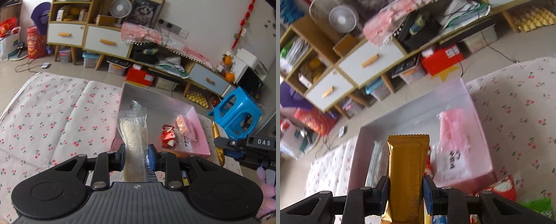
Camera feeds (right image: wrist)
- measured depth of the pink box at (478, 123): 24.9 cm
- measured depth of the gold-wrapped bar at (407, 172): 11.3 cm
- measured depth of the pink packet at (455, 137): 26.6 cm
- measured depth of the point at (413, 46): 96.9 cm
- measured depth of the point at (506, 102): 29.7 cm
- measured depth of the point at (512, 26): 89.6 cm
